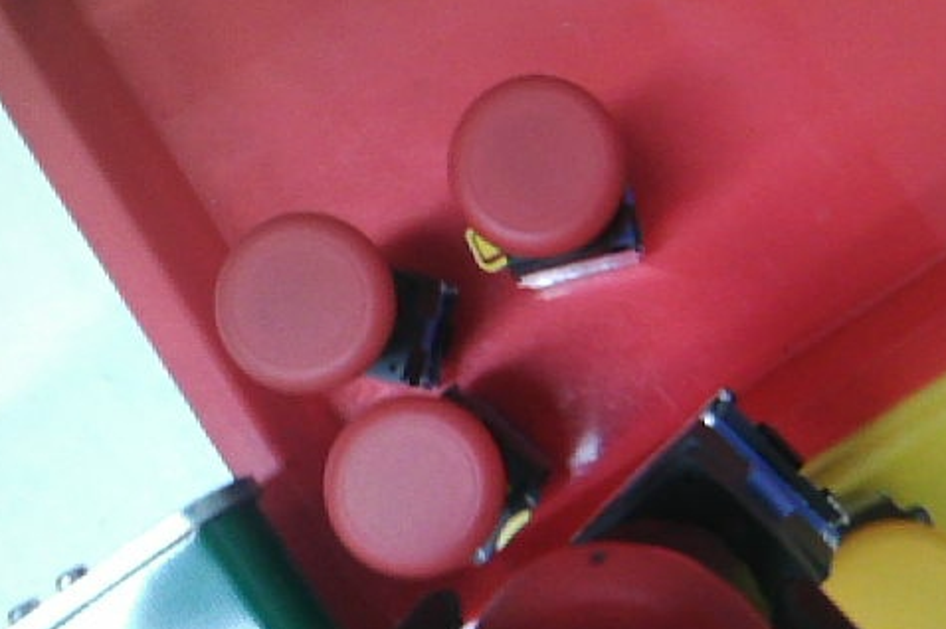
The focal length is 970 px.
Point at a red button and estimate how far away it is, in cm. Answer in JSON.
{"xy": [537, 149], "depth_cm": 20.7}
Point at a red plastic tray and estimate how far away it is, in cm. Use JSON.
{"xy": [893, 145], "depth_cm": 27.8}
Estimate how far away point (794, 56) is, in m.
0.28
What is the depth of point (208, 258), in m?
0.28
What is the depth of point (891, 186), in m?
0.28
